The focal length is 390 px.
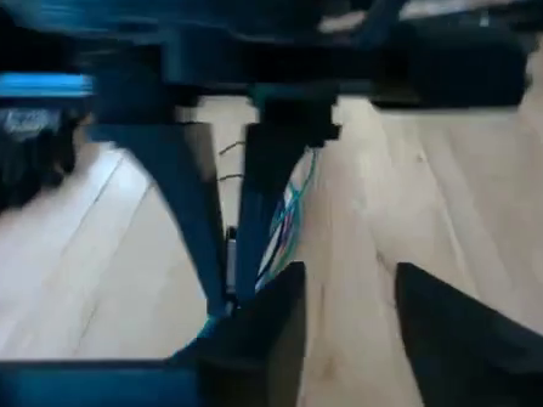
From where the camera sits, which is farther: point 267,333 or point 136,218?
point 136,218

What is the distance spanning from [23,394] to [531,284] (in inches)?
9.26

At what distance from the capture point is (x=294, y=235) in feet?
0.92

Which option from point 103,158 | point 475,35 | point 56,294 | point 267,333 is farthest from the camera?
point 103,158

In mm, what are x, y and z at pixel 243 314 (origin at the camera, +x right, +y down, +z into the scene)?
(-5, 21, 74)

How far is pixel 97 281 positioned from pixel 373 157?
9.17 inches

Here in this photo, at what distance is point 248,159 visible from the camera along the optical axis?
137mm

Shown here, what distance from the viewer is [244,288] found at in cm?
15.3

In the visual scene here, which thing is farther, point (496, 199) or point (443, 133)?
point (443, 133)

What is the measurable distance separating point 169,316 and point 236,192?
121 millimetres

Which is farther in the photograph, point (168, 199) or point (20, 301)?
point (20, 301)

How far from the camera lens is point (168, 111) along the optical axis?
0.13 m

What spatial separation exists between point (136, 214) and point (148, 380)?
13.00 inches

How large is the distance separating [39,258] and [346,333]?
0.26m

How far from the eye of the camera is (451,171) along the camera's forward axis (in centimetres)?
28.8

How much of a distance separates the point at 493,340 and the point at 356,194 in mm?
240

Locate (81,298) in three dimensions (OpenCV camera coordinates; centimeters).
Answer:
(-13.1, 6.6, 28.8)

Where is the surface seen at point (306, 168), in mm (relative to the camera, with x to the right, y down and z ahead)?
(31, -30, 340)

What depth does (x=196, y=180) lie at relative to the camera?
0.13 m

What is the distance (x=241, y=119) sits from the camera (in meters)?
0.44

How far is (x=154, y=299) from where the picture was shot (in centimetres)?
26.9

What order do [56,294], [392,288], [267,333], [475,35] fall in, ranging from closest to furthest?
[267,333]
[475,35]
[392,288]
[56,294]

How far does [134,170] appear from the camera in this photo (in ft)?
1.34
